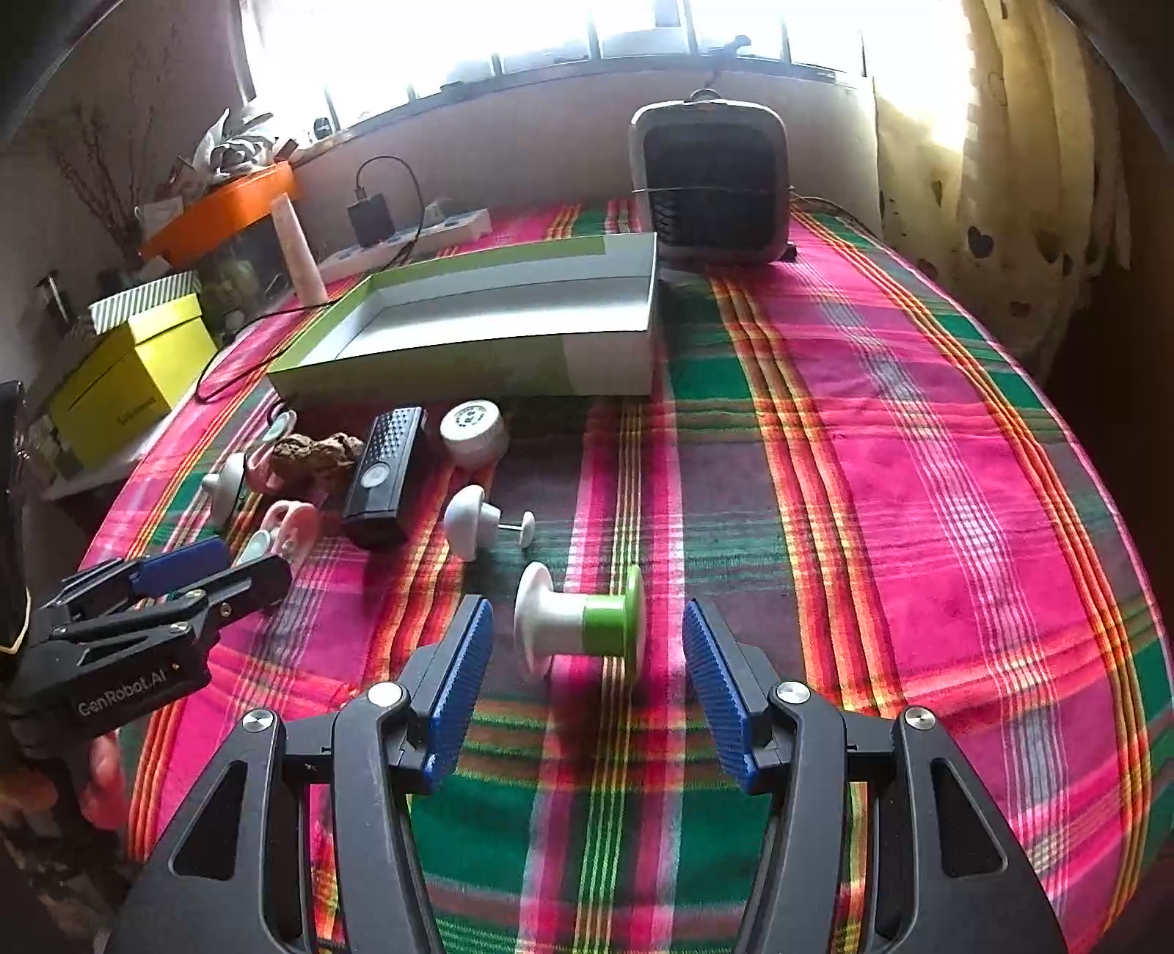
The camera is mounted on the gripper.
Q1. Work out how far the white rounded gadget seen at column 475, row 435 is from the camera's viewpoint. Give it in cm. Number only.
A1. 17.8

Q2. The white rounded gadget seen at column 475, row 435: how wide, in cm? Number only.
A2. 2.6

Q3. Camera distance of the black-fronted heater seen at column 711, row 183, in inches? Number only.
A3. 10.0

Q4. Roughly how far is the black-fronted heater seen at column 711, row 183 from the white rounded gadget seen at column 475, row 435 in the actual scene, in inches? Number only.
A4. 9.8

